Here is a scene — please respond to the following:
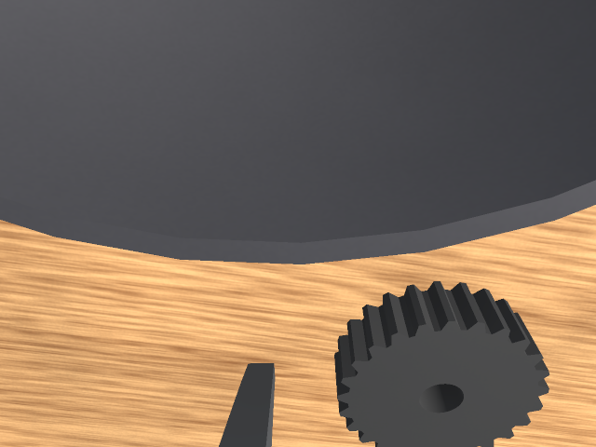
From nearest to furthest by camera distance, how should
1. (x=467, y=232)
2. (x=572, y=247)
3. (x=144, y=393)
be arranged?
(x=467, y=232)
(x=572, y=247)
(x=144, y=393)

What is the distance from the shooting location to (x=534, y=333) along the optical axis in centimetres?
13.8

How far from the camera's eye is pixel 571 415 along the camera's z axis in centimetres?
15.7

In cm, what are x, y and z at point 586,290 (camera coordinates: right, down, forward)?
(7.9, 1.8, 13.0)

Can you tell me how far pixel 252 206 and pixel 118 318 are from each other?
9.7 cm

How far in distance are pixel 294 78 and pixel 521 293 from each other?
3.73 inches

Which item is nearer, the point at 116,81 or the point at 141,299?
the point at 116,81

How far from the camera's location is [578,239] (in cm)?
12.1

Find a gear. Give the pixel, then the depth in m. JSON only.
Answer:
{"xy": [433, 354], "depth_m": 0.121}

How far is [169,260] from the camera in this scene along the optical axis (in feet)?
0.414

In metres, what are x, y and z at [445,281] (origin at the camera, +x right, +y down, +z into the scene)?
(0.040, 0.016, 0.129)

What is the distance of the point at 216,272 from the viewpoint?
0.128m

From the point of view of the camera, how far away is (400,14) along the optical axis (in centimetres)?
7.4

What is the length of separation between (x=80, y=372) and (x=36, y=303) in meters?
0.029

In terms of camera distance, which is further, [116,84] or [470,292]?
[470,292]

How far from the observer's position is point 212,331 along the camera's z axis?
0.458ft

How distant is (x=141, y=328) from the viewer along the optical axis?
13.9cm
